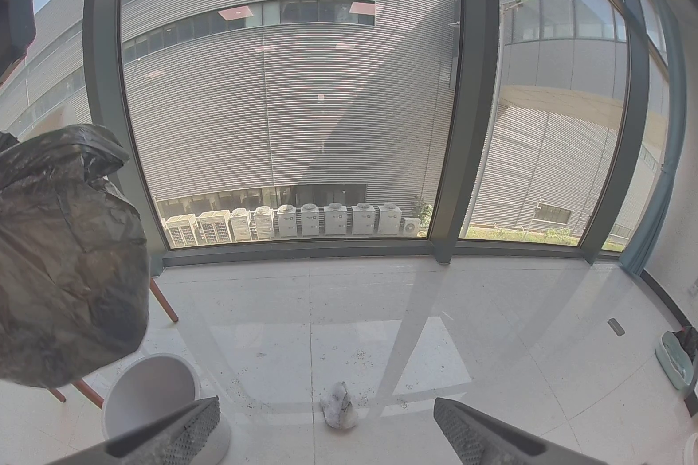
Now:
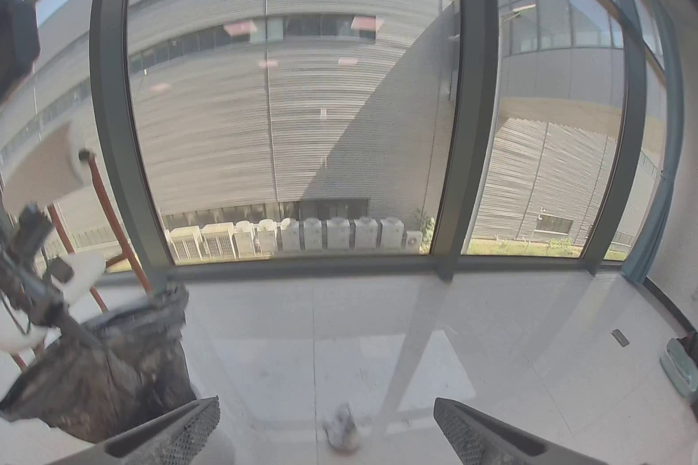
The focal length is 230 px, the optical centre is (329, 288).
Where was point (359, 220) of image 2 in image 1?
[357, 205]
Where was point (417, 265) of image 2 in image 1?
[414, 250]
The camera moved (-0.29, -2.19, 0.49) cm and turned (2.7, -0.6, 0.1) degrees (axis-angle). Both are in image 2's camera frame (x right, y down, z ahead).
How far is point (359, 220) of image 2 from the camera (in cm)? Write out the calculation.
Match in image 1: (357, 205)
Lens distortion: small
With the camera's turn undone = (357, 205) rotated by (-2.7, 0.6, -0.1) degrees = (359, 217)
Disparity in y = 217 - 220 = -3 px, too small to triangulate
Depth ≈ 108.8 cm
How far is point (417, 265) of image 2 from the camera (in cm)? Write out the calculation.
Match in image 1: (414, 250)
Lens distortion: small
With the camera's turn undone = (414, 250) rotated by (-2.7, 0.6, -0.1) degrees = (416, 261)
Disparity in y = 261 - 265 = -4 px, too small to triangulate
Depth ≈ 113.0 cm
